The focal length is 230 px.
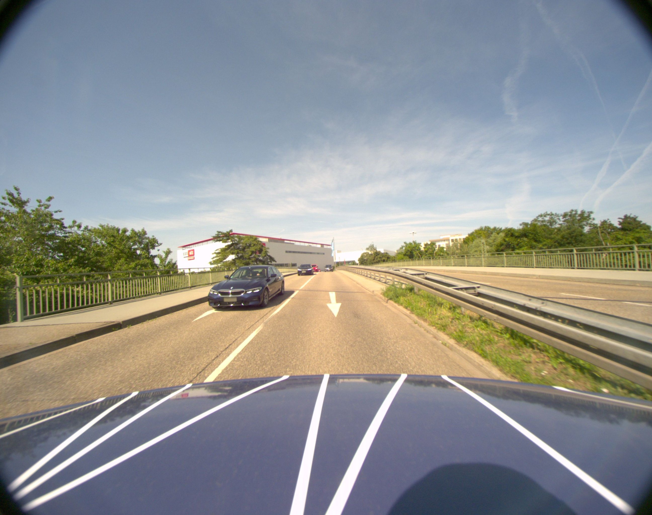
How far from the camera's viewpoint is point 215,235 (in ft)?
143

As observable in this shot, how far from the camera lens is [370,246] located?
7258 cm

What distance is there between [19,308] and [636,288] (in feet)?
62.6

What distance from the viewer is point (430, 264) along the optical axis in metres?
31.0

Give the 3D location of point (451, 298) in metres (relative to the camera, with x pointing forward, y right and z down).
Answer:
(6.00, 3.25, 1.01)

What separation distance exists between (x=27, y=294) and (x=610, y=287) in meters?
19.2

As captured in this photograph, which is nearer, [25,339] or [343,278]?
[25,339]

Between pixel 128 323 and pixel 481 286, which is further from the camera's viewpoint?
pixel 481 286

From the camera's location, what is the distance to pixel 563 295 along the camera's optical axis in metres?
8.30

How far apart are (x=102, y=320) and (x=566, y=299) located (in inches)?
571

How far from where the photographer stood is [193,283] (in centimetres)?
1387

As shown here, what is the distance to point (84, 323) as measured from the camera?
247 inches

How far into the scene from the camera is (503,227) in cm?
7388

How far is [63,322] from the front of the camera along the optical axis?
6553 mm

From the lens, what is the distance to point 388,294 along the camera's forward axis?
10079 millimetres

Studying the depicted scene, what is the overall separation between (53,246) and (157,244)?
47196 millimetres

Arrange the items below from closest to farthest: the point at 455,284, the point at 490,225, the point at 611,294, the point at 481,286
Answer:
1. the point at 611,294
2. the point at 481,286
3. the point at 455,284
4. the point at 490,225

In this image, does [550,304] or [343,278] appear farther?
[343,278]

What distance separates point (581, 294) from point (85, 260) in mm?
25545

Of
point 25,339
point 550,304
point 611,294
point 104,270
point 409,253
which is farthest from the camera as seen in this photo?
point 409,253

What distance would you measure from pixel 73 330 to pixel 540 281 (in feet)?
59.5

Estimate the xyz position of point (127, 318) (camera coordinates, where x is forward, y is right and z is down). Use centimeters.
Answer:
(664, -580, 169)

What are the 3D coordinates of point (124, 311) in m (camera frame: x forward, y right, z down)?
(7.69, -6.80, 1.74)
